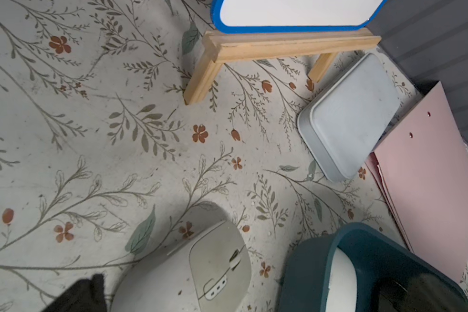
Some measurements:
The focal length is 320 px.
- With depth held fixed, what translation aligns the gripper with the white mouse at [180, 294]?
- 4.5 cm to the left and 10.1 cm down.
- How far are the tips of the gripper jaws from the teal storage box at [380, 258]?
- 29.4 cm.
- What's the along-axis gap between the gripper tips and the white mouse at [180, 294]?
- 7.2 cm.
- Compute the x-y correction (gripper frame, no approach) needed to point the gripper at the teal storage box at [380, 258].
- 13.7 cm to the right and 19.3 cm down.
